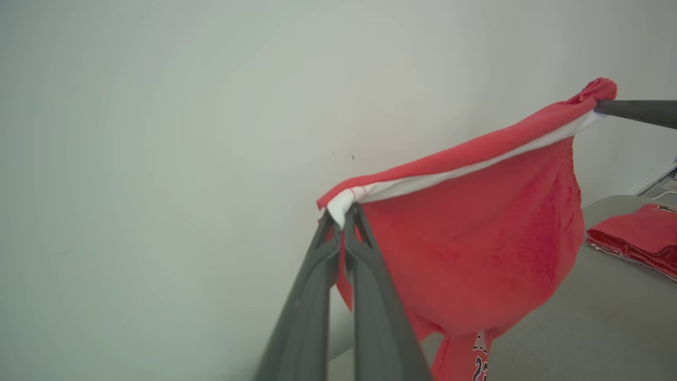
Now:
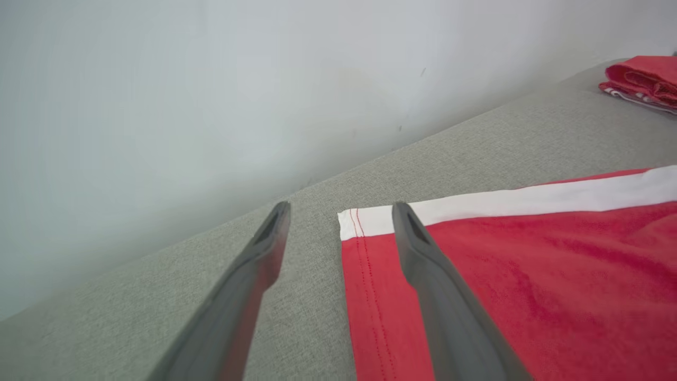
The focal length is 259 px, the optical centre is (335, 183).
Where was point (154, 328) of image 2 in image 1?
out of view
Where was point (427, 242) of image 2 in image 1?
on the gripper
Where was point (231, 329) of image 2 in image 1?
on the gripper
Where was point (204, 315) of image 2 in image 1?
on the gripper
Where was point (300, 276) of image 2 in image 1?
out of view
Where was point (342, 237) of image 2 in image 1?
out of view
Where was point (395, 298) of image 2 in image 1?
out of view
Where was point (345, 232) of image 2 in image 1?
out of view
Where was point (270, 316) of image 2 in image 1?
out of view
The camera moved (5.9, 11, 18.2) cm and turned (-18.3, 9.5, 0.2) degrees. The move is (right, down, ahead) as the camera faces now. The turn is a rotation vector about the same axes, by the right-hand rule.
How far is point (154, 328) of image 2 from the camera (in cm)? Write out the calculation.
In image 1: out of view, so can't triangulate
Estimated depth ≈ 16.3 cm
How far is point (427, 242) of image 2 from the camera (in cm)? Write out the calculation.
In image 1: it moves with the camera, so can't triangulate
Estimated depth ≈ 8.1 cm
